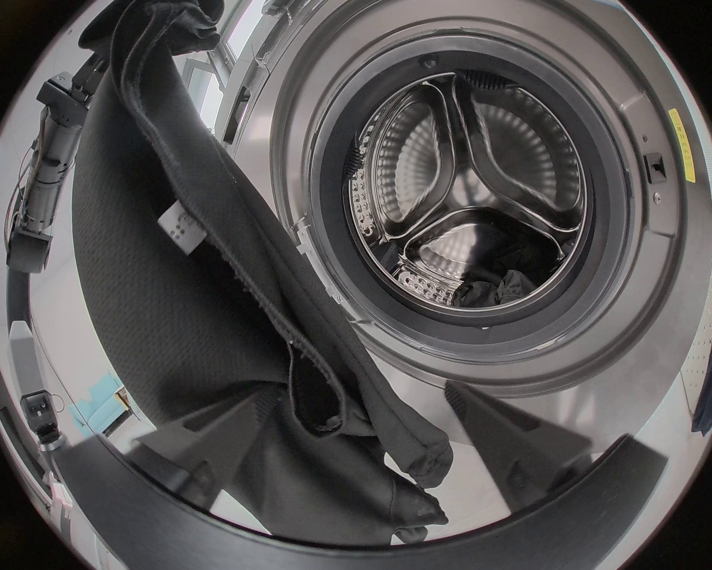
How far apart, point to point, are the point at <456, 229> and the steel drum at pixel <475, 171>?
The distance is about 0.138 m.
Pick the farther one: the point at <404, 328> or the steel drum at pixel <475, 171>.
The steel drum at pixel <475, 171>, by depth.
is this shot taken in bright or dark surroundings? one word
Bright
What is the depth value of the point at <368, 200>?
Depth: 0.472 m.
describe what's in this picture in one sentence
A wrist-camera view of a dark garment hanging by the gripper in front of an open front-loading washing machine with some dark fabric in its metal drum.
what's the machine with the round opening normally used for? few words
washing clothes
